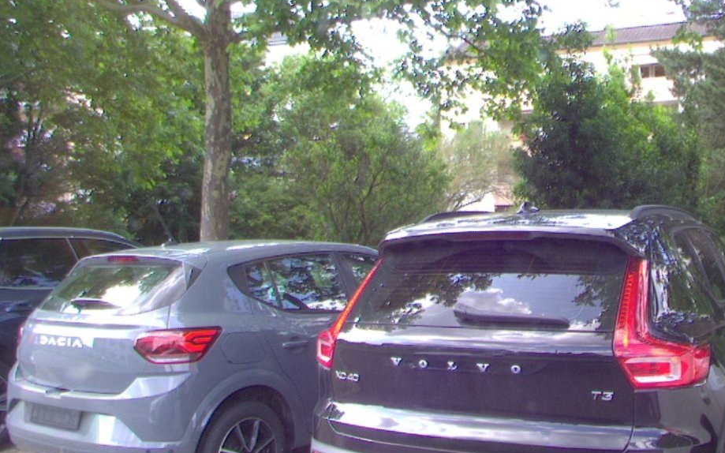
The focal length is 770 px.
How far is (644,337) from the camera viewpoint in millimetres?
2717

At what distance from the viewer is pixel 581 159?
47.8 ft

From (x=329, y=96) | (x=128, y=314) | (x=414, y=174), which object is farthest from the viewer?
(x=414, y=174)

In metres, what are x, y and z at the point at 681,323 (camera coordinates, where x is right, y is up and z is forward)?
(1.21, -0.35, 2.80)

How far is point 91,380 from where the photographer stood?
4431mm

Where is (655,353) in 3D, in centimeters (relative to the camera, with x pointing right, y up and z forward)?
(107, -44, 269)

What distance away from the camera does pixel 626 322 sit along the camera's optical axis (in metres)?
2.66

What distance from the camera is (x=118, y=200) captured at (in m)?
34.5

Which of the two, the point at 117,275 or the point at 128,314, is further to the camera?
the point at 117,275

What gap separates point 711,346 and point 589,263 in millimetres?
568

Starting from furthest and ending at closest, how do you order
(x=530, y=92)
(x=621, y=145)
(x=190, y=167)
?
(x=190, y=167), (x=530, y=92), (x=621, y=145)

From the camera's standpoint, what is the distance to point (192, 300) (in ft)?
14.7

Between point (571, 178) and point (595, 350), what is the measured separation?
12587mm

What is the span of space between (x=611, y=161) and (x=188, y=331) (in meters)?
13.0

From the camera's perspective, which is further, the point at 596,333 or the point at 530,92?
the point at 530,92

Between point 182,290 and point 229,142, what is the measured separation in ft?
30.7

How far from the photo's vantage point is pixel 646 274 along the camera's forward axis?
2910 millimetres

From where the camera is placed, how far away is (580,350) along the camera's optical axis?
105 inches

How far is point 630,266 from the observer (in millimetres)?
2940

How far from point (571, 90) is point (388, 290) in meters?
12.7

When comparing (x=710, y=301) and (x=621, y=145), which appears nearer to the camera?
(x=710, y=301)

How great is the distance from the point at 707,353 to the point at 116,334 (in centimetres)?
305

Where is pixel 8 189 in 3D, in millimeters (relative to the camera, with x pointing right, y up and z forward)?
(-10631, 1069, 25315)
